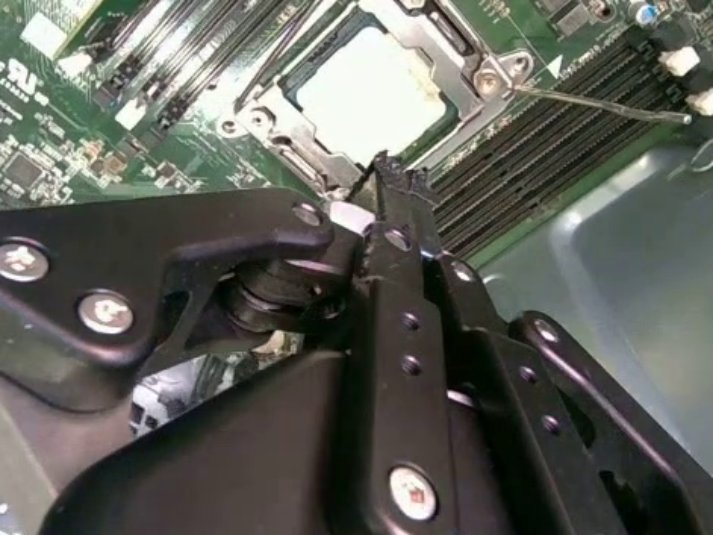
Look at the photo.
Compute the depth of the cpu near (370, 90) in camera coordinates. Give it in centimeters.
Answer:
21
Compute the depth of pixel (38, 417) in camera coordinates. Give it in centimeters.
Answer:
7
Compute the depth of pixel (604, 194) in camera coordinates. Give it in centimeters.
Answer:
24
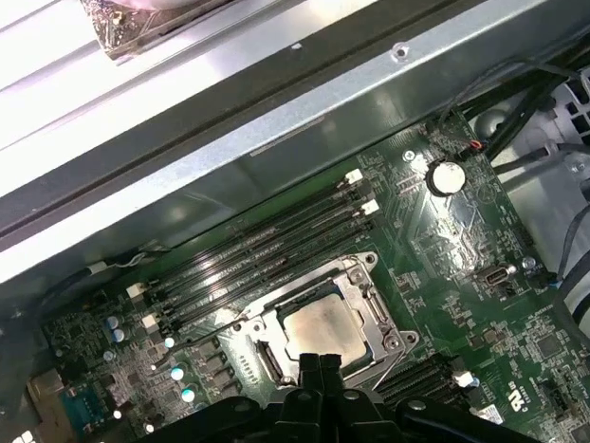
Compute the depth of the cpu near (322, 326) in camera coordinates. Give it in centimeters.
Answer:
23
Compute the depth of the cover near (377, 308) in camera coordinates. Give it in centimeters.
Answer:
23
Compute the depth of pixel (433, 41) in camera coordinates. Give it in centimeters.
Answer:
9
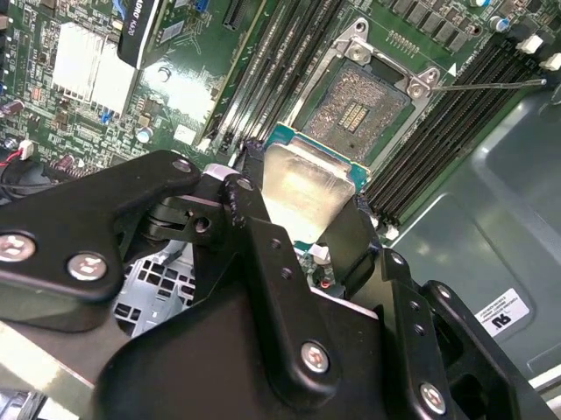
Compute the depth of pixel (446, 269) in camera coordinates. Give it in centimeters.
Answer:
23
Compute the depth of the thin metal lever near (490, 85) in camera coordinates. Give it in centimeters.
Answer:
22
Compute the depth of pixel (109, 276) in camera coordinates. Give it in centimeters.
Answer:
6
